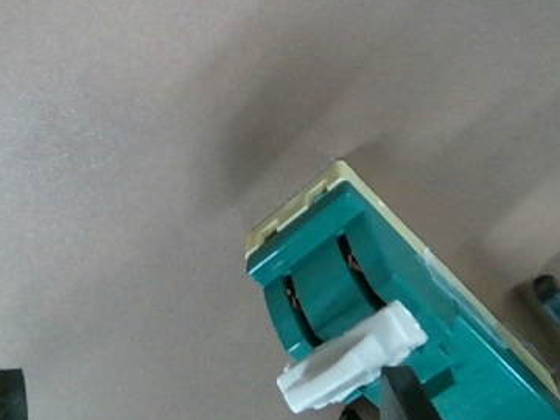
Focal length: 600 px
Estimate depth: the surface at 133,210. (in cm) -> 21.3 cm
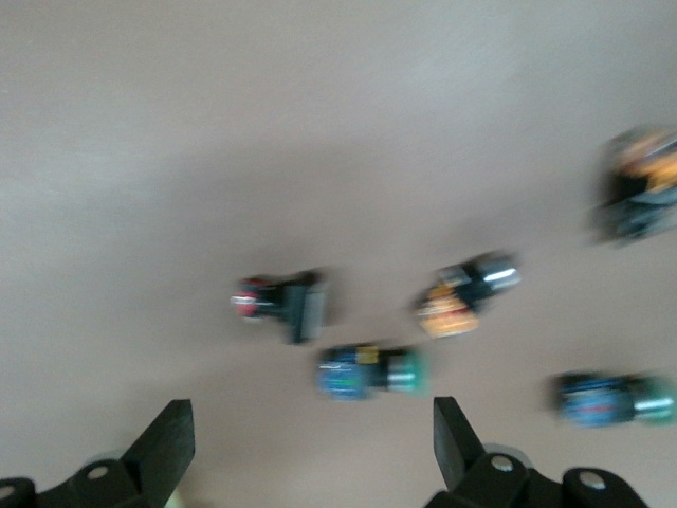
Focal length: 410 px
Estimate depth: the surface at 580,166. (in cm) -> 29.2 cm
